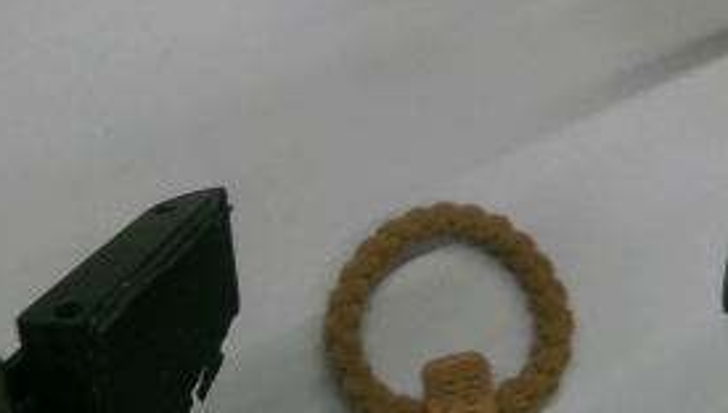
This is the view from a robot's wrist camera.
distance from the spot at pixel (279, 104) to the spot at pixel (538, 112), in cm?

Straight line: 7.7cm.

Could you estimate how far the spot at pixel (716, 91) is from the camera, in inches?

Looks like 6.8in.

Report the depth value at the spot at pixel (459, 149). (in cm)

Depth: 16.2cm.

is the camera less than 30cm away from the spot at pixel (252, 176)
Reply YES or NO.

YES

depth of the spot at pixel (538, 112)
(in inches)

Roughly 6.6in.

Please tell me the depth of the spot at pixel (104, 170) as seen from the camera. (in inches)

About 6.3in from the camera.

